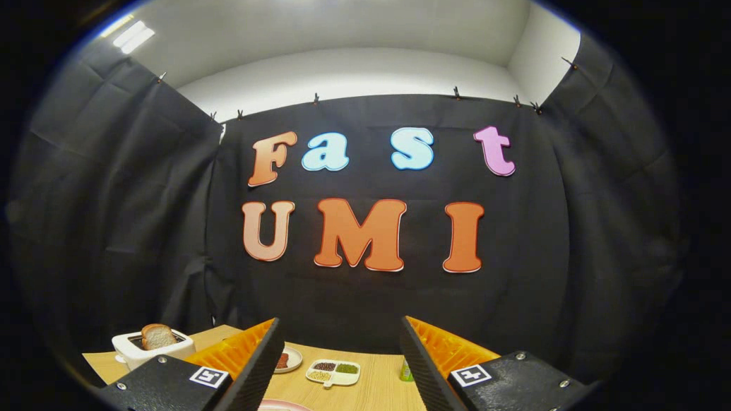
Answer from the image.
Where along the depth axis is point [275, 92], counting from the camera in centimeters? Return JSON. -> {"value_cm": 192.0}
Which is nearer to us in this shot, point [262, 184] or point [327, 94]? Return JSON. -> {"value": "point [262, 184]"}
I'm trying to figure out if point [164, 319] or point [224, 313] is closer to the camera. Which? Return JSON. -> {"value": "point [164, 319]"}
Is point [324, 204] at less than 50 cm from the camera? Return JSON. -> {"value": false}
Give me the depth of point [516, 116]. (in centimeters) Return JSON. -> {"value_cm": 114.6}
